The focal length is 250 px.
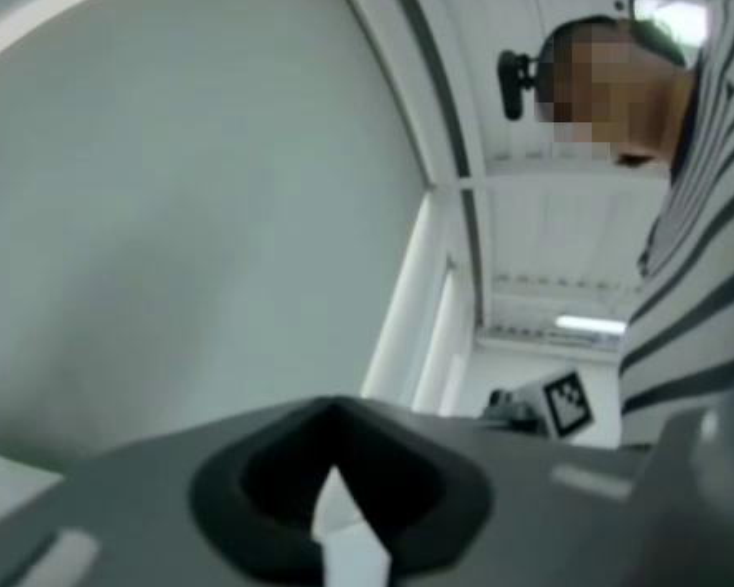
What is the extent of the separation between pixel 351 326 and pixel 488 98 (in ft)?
5.42

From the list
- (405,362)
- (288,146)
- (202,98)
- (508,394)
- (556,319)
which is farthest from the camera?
(556,319)

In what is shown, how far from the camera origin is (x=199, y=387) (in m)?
0.44

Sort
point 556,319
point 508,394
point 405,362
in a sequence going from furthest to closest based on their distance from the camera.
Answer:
point 556,319, point 405,362, point 508,394

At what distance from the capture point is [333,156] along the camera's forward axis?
0.74 meters

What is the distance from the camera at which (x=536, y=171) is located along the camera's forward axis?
1.50 metres

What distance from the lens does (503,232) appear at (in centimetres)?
226.8

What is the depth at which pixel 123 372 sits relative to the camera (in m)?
0.30

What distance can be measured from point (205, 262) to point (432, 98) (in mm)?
1408

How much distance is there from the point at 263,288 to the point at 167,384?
11.83 inches

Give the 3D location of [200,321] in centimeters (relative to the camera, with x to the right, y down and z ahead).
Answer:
(-33.0, 6.2, 43.2)

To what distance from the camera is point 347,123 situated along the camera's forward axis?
0.79 meters

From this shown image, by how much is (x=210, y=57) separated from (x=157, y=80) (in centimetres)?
14.7

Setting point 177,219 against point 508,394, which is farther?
point 177,219

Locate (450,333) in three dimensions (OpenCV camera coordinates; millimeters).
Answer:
(767, 366, 2276)

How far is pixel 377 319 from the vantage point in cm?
113.6

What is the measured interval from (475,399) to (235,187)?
3979mm

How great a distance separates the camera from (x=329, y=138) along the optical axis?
71.4cm

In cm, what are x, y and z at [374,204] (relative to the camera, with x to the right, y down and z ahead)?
(3.7, -37.6, 101.4)

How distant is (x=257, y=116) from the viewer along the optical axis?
47.1 centimetres

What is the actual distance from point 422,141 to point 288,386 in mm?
1514

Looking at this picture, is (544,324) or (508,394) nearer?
(508,394)

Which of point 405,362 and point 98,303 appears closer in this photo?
point 98,303
